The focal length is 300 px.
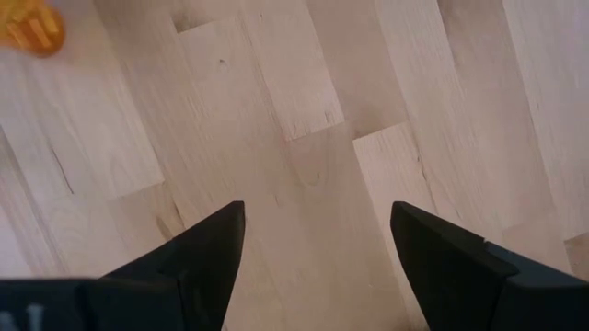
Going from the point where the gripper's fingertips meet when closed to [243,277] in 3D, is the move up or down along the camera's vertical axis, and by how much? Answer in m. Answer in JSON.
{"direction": "down", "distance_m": 0.068}

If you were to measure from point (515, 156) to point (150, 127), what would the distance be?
11.13 inches

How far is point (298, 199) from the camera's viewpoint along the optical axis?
0.228 metres

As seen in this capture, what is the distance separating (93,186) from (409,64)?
0.252 meters

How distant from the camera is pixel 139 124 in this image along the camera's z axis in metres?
0.215

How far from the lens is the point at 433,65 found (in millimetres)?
224

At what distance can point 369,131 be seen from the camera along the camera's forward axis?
226 millimetres

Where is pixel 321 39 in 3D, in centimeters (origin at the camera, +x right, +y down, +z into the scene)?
(2.0, -9.3, 21.7)

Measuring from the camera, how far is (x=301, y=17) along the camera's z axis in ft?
0.704

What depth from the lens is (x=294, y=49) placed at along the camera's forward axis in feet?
0.710

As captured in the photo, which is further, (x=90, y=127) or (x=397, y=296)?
(x=397, y=296)

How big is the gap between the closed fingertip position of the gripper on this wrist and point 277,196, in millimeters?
120

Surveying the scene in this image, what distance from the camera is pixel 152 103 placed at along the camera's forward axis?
21.4cm

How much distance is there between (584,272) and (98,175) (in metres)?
0.399

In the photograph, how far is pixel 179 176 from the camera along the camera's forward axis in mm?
221

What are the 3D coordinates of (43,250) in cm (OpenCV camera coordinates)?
(-18.7, 6.3, 22.1)

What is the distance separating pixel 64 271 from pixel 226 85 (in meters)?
0.187

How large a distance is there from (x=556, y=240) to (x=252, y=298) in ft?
0.835

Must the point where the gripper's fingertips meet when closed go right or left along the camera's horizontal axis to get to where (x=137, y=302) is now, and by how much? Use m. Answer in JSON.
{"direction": "left", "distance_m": 0.034}

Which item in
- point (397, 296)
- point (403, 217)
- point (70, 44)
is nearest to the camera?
point (403, 217)

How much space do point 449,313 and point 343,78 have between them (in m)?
0.179

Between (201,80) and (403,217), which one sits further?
(201,80)

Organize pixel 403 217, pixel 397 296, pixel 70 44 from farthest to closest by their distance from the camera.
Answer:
pixel 397 296, pixel 70 44, pixel 403 217

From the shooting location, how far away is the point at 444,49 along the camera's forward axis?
223 millimetres

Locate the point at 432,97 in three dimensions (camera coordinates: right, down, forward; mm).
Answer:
(106, -53, 226)

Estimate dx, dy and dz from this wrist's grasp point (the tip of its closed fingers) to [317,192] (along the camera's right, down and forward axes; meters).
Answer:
(0.007, 0.001, 0.119)

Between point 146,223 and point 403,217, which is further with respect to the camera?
point 146,223
